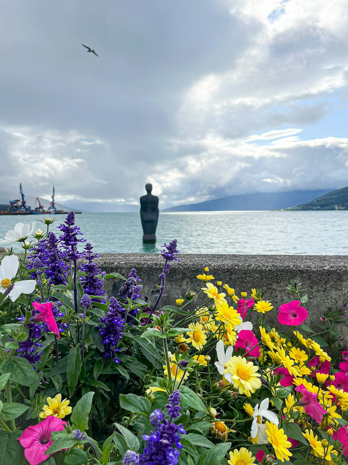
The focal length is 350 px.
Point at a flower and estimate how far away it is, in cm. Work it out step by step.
Pixel: (259, 421)
Edges: (258, 443), (267, 397)
Apparent size = √((267 − 258)² + (443 − 397)²) = 47 px
Actual size ≈ 5.6 cm
Distance from the camera = focal length × actual size ÷ apparent size = 350 × 5.6 ÷ 47 = 41.7 cm
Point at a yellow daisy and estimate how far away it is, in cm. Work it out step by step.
Pixel: (278, 441)
Edges: (268, 421), (287, 460)
Apparent size = √((287 − 268)² + (460 − 421)²) = 43 px
Actual size ≈ 4.9 cm
Distance from the camera = focal length × actual size ÷ apparent size = 350 × 4.9 ÷ 43 = 39.9 cm
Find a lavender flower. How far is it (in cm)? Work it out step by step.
Pixel: (112, 329)
Edges: (109, 357), (114, 297)
Apparent size = √((114 − 109)² + (357 − 297)²) = 60 px
Actual size ≈ 7.5 cm
Distance from the camera = focal length × actual size ÷ apparent size = 350 × 7.5 ÷ 60 = 43.8 cm
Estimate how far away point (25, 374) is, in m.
0.34
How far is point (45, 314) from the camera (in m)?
0.36
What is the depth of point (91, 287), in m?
0.50
